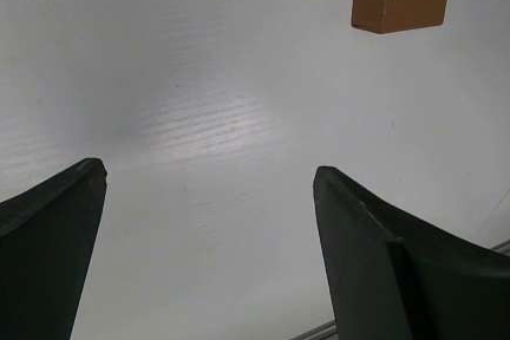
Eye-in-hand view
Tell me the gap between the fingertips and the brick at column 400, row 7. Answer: The brick at column 400, row 7 is 215 millimetres away.
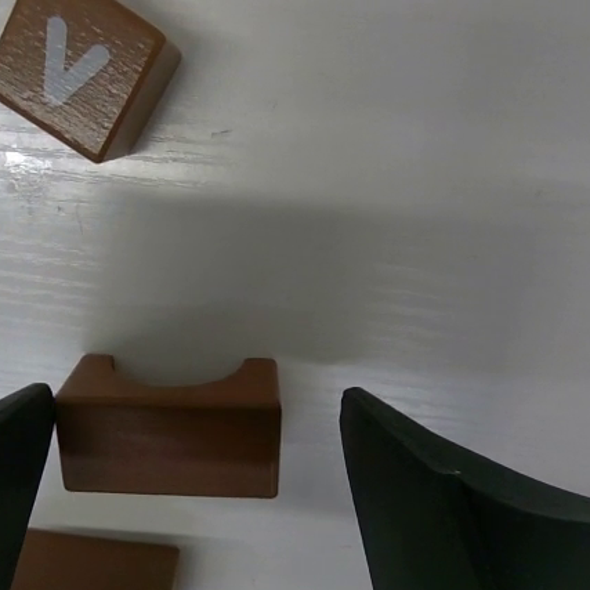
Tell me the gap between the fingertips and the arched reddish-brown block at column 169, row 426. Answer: The arched reddish-brown block at column 169, row 426 is 14 millimetres away.
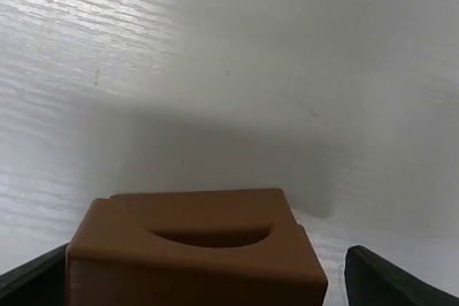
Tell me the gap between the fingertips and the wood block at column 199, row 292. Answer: The wood block at column 199, row 292 is 42 millimetres away.
